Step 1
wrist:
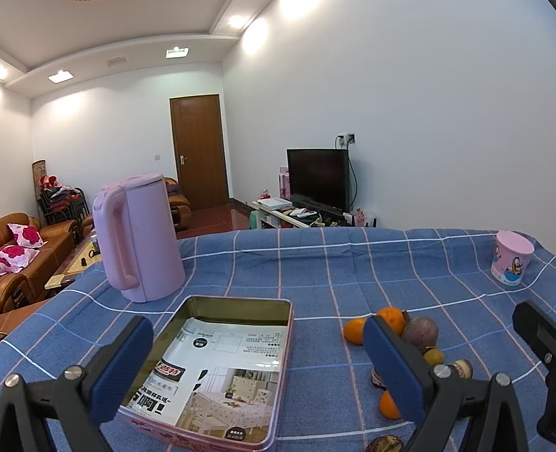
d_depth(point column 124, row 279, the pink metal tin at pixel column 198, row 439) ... 19.5 centimetres
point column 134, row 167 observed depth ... 363.5 centimetres
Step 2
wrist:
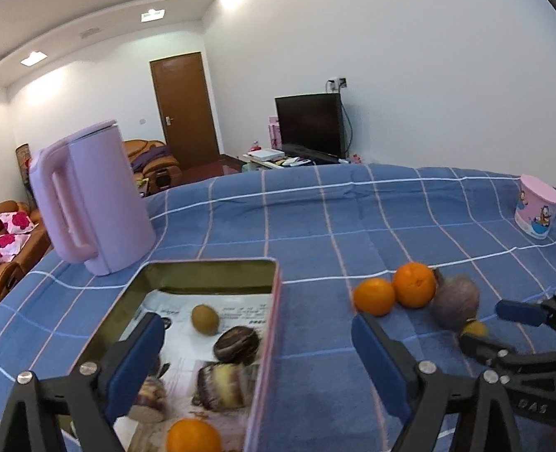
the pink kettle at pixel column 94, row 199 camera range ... 27.4 centimetres
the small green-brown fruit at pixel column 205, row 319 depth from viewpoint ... 20.7 centimetres
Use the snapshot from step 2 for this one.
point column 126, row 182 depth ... 32.3 centimetres
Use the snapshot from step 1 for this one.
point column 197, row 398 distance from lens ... 21.2 centimetres
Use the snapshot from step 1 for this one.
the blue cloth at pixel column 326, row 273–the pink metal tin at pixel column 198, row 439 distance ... 36.1 centimetres
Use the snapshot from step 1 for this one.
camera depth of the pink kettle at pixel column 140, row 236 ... 36.9 centimetres
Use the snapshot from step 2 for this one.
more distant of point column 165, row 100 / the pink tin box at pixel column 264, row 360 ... point column 165, row 100
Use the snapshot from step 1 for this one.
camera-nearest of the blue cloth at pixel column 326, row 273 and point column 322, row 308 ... point column 322, row 308
